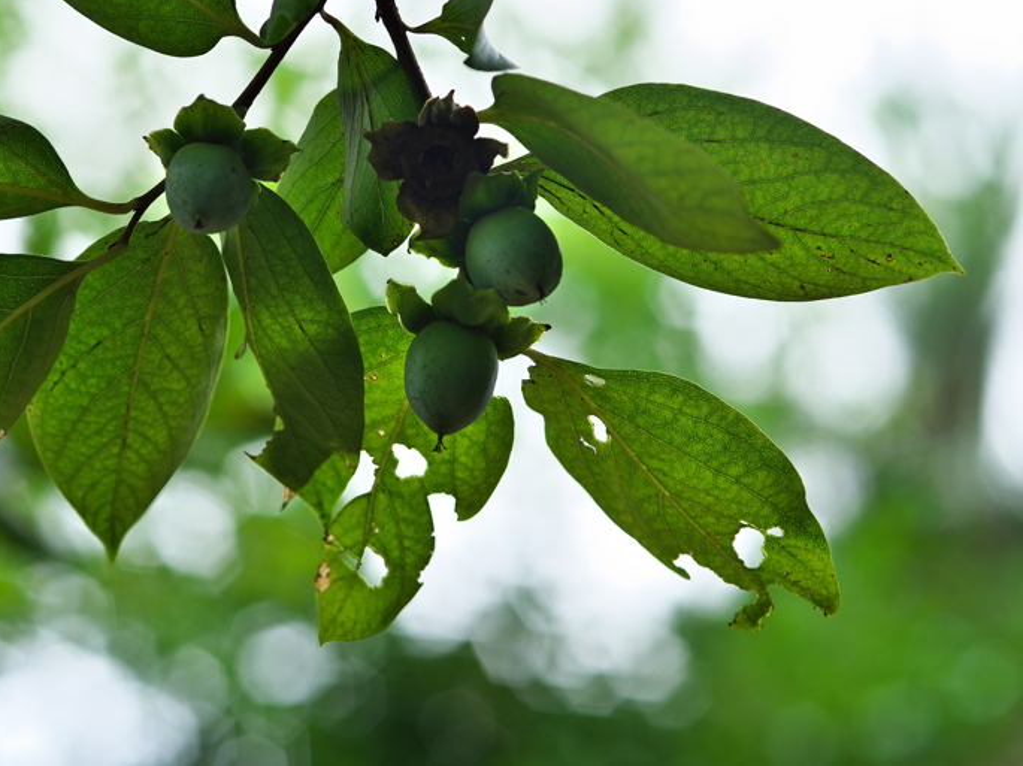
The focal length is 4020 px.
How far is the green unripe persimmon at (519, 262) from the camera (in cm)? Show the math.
Opposite edges: (513, 206), (513, 306)
Actual size ≈ 2.1 cm
Apparent size = 306 - 206 = 100 px
Depth = focal length × actual size / apparent size = 4020 × 2.1 / 100 = 84.4 cm
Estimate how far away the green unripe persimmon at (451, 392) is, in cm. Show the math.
Opposite edges: (440, 320), (440, 449)
Actual size ≈ 2.7 cm
Apparent size = 449 - 320 = 129 px
Depth = focal length × actual size / apparent size = 4020 × 2.7 / 129 = 84.1 cm
